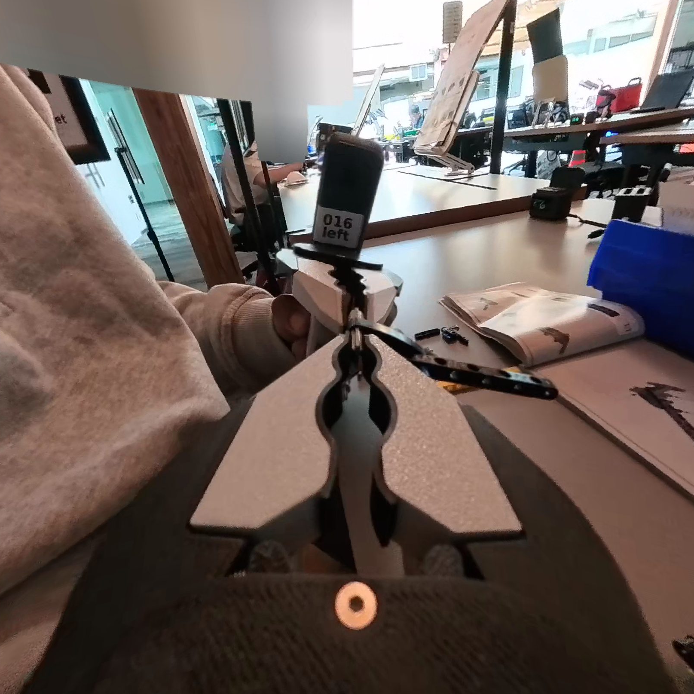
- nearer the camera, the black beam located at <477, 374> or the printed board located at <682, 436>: the black beam
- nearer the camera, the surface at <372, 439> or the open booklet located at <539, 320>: the surface at <372, 439>
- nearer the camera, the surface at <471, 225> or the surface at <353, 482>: the surface at <353, 482>
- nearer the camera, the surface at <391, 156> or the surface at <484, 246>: the surface at <484, 246>
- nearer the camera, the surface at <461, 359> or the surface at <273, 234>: the surface at <461, 359>
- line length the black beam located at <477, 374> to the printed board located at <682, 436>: 192 millimetres
